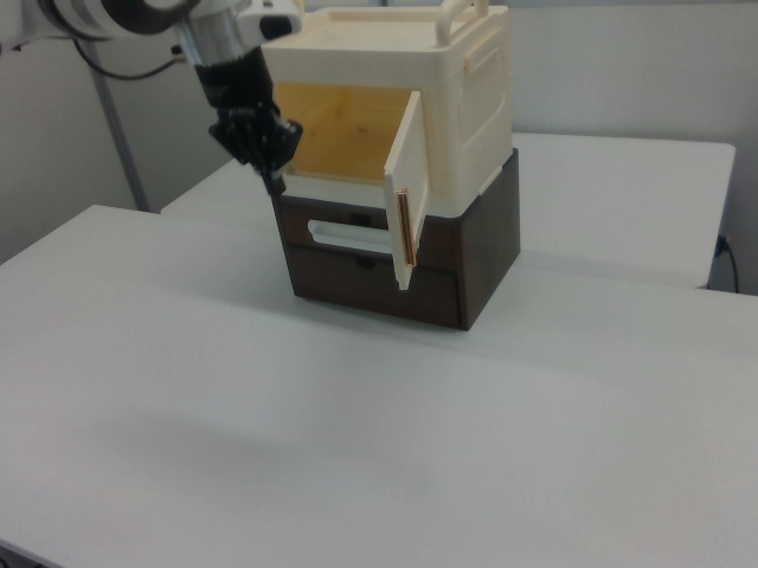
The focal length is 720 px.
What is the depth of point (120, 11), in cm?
62.9
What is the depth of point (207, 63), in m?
0.758
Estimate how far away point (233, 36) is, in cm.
73.1
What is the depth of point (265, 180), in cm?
86.3
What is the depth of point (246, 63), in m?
0.757
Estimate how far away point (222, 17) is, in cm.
71.7
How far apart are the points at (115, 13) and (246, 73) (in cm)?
16.0
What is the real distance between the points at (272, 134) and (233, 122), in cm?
4.6
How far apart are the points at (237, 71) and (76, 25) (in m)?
0.159
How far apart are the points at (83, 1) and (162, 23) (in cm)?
6.8
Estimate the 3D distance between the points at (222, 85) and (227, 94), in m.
0.010
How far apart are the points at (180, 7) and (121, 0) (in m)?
0.057
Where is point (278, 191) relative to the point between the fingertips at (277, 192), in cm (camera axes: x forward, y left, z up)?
-1.4, -0.3, 0.0
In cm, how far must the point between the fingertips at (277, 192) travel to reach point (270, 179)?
2.8
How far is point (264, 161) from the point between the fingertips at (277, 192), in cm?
5.4
